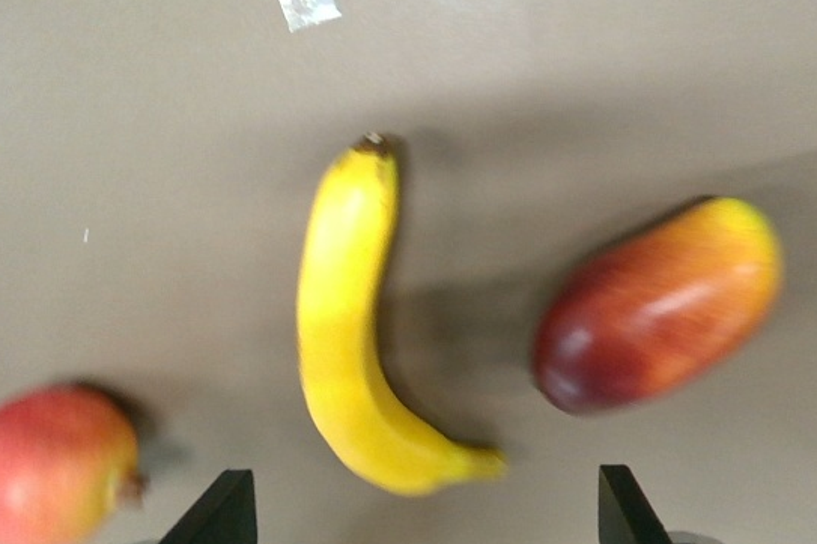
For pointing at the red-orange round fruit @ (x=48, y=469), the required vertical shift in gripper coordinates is down.
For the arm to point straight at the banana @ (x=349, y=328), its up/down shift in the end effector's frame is 23mm up.
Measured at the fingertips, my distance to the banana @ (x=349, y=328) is 111mm.
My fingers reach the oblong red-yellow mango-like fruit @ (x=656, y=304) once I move 88mm right, 38mm up and 77mm forward.
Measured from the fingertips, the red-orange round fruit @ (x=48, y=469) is 214mm away.
